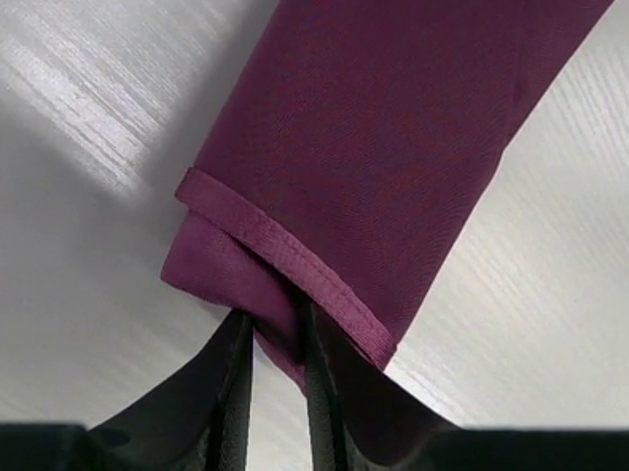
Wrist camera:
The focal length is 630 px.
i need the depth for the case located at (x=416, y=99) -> ~168 mm
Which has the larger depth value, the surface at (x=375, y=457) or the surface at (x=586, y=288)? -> the surface at (x=586, y=288)
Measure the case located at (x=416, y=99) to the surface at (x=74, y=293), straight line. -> ~101 mm
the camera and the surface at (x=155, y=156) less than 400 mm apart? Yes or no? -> yes
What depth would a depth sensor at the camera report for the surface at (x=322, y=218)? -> ~158 mm
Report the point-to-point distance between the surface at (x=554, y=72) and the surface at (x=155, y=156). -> ~125 mm
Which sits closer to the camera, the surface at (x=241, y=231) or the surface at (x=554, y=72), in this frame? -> the surface at (x=241, y=231)
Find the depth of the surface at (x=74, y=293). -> ~151 mm
